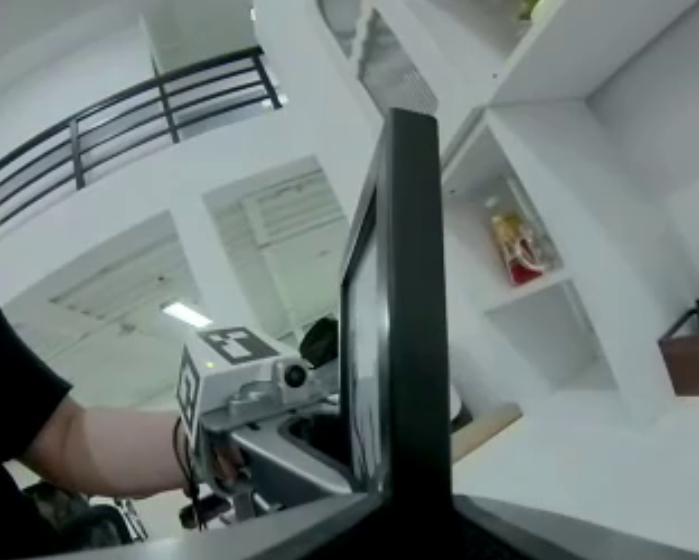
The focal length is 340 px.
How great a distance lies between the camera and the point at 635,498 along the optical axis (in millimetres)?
232

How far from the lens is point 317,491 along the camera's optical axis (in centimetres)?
14.9

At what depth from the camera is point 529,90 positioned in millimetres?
412

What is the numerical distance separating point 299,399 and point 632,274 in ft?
1.56

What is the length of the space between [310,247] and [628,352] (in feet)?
11.84

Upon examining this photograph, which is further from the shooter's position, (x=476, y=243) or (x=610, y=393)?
(x=476, y=243)

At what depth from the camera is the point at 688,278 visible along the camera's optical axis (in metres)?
0.39

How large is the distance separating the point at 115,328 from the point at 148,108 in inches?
81.13

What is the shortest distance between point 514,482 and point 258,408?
1.331 ft

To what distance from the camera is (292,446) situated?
0.18 m

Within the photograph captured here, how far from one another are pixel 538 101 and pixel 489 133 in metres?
0.10

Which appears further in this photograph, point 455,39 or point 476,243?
point 476,243

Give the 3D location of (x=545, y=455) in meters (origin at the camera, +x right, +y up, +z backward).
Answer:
(0.296, -0.269, -0.420)

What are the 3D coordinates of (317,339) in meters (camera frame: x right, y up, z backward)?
(-0.145, -0.254, -1.479)

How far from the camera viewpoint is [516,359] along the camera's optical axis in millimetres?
612

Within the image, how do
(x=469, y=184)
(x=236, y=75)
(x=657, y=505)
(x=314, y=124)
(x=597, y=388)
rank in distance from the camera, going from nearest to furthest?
(x=657, y=505), (x=597, y=388), (x=469, y=184), (x=314, y=124), (x=236, y=75)

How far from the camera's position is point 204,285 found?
1.99 meters

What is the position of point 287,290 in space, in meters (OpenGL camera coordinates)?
(-0.730, -0.112, -4.098)

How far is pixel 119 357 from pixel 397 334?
417.3 centimetres

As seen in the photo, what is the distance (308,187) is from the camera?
3063 mm

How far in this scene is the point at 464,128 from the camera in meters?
0.47

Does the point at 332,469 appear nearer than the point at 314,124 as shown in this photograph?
Yes

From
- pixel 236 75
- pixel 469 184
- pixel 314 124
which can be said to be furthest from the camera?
pixel 236 75
